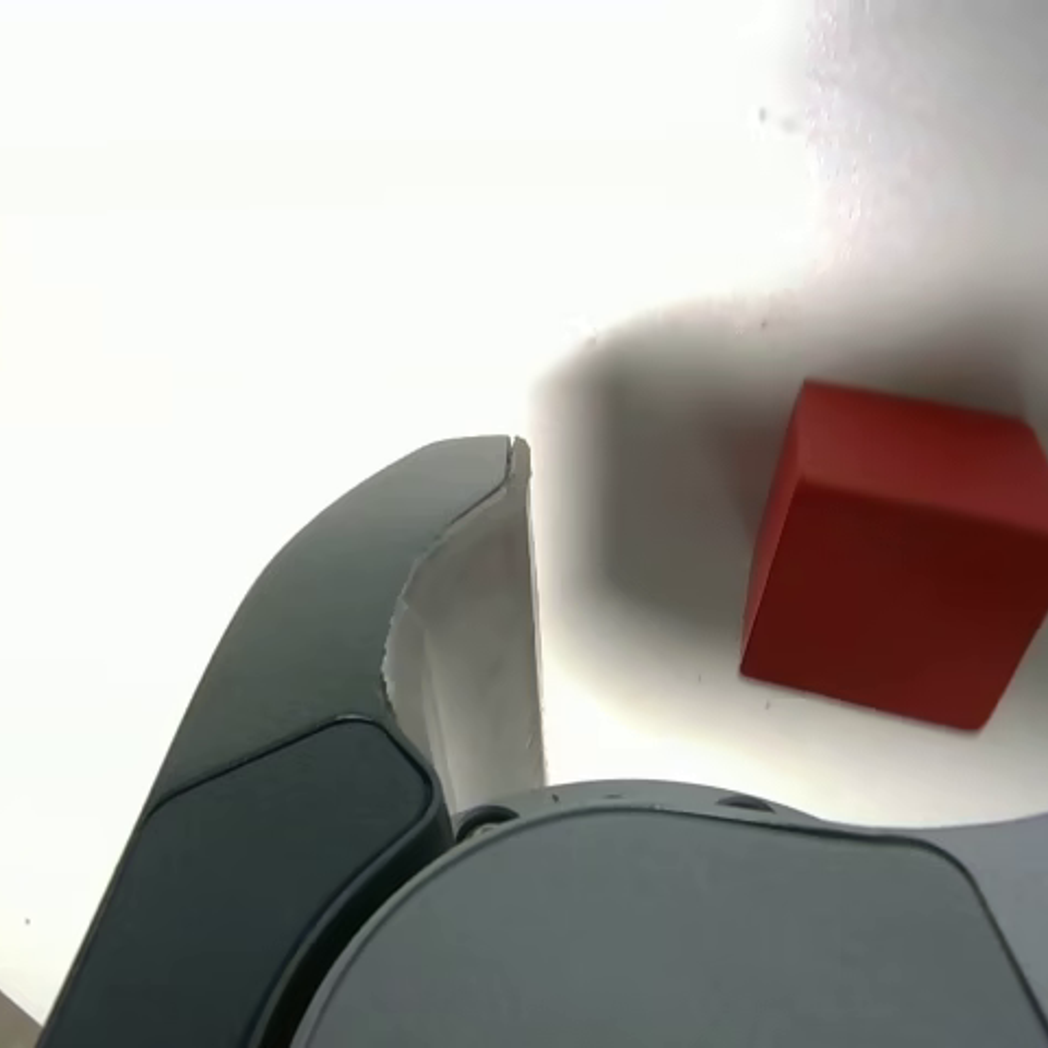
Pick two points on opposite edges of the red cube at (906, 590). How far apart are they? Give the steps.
Real size ≈ 5.4 cm
Endpoints: (876, 708), (954, 406)
Size in pixels = √((954 − 876)² + (708 − 406)²) = 312 px
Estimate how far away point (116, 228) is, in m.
0.18
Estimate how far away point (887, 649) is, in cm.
13.3
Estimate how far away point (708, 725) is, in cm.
20.8
